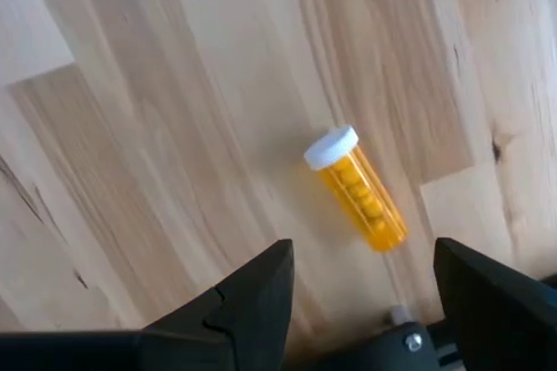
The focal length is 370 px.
Tell me whether the orange medicine bottle near column 333, row 155 is left or right of the end effector.
=> Left
How much approach distance remains between the fingertips and the orange medicine bottle near column 333, row 155?
=> 68 mm
